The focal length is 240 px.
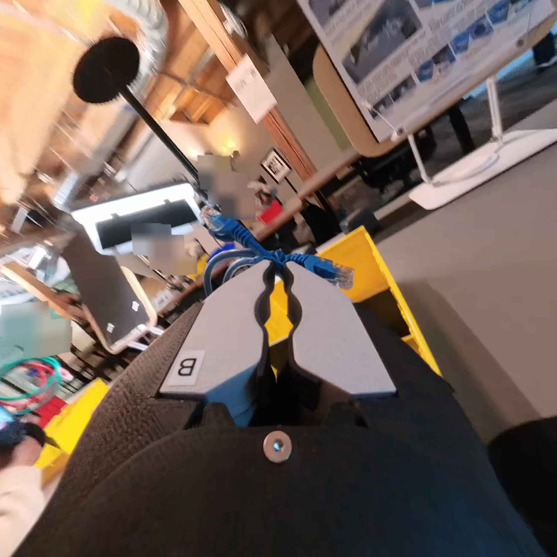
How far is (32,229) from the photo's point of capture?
14.247ft

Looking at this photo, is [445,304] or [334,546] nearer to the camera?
[334,546]

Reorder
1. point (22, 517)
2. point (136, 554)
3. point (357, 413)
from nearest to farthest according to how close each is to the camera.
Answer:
point (136, 554) → point (357, 413) → point (22, 517)

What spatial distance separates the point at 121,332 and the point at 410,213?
1008 mm

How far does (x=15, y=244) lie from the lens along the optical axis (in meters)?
3.897

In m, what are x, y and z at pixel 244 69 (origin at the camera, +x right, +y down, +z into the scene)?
(-0.312, -1.932, 2.275)

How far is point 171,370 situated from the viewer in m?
0.069

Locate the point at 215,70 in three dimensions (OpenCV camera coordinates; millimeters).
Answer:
(-1304, -4285, 5056)

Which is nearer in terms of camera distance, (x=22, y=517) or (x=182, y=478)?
(x=182, y=478)

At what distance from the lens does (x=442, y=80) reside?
16.66 inches

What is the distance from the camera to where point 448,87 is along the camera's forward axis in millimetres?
423

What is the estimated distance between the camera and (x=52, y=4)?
7.511 ft

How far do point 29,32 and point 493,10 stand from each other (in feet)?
12.944

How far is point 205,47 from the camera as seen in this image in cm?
388.9

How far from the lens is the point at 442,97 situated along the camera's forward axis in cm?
43.0

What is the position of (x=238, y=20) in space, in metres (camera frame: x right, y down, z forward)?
(-0.533, -3.470, 3.307)

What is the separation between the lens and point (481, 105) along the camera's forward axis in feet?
10.279

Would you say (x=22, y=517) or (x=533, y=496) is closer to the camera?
(x=533, y=496)

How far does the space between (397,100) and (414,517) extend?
0.587 meters

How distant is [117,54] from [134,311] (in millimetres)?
1343

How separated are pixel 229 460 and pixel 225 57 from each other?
10.073 ft

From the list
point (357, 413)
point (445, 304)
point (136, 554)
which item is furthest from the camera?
point (445, 304)

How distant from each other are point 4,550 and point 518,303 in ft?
2.351
